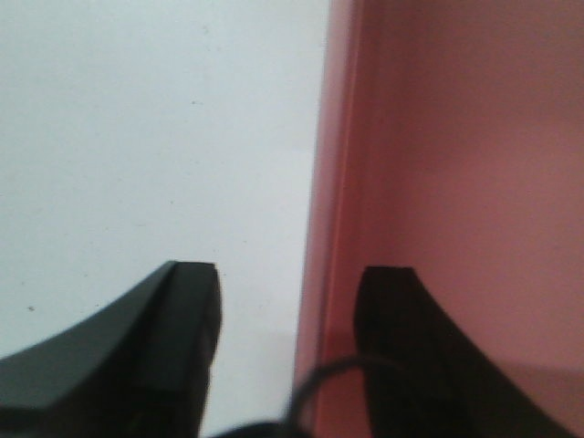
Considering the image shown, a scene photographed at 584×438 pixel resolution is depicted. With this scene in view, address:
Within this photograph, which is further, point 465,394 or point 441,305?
point 441,305

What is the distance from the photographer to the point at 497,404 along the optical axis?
0.224 ft

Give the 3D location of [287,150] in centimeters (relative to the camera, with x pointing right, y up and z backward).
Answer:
(0.3, 2.3, -21.1)

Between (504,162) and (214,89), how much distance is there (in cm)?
12.8

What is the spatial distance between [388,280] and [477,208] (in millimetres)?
92

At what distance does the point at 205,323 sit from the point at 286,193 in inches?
4.89

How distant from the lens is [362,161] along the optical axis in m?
0.203

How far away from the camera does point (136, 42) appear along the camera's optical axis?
21.2 cm

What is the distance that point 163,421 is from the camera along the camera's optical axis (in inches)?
2.78

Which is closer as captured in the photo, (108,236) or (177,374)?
(177,374)

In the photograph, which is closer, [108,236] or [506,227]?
[506,227]

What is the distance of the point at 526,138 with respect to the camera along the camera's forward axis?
16.4 cm

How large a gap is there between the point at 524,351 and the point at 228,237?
13.2 cm

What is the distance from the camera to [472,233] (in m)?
0.185

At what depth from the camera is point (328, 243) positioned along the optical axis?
0.210 m

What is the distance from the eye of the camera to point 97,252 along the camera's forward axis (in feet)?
0.726

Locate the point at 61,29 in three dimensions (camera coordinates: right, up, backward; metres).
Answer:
(-0.105, 0.081, -0.217)

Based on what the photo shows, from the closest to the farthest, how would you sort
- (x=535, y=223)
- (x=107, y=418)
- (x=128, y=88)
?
1. (x=107, y=418)
2. (x=535, y=223)
3. (x=128, y=88)

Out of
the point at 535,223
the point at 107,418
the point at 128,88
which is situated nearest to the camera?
the point at 107,418

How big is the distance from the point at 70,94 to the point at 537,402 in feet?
0.817

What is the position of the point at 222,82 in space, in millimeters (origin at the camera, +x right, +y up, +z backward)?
(-28, 55, -212)

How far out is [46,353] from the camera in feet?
0.229

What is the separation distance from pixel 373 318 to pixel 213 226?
0.129 meters
